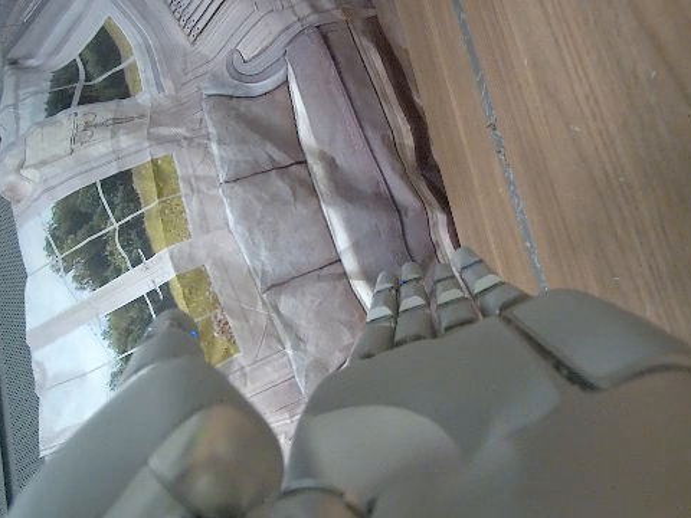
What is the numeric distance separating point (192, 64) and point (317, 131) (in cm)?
29.7

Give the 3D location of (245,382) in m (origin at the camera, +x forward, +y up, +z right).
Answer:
(0.579, -0.197, -0.169)

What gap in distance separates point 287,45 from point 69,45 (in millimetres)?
487

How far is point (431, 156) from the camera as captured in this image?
1.865 ft

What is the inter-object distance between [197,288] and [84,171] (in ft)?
0.88

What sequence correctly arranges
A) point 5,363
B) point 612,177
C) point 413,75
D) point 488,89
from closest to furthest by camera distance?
point 612,177 < point 488,89 < point 413,75 < point 5,363

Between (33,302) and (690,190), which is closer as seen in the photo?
(690,190)

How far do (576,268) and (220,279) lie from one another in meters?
0.52

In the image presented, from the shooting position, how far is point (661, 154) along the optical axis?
0.400 feet

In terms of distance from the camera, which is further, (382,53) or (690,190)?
(382,53)

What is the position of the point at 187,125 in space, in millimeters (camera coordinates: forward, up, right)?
(617, 218, -276)

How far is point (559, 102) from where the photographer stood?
17.9 cm

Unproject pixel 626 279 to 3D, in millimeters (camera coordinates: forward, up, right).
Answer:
(159, -10, 153)

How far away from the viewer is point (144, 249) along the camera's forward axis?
1.885 ft

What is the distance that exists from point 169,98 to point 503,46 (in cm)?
63.4

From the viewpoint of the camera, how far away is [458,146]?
398 mm

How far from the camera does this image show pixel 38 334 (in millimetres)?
652

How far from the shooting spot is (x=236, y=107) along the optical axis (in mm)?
630

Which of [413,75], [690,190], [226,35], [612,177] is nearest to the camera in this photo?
[690,190]

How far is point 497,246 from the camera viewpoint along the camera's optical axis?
342mm

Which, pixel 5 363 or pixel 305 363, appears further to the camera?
pixel 5 363

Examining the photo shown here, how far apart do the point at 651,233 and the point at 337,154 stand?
49.8 cm

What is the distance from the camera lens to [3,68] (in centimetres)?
77.7
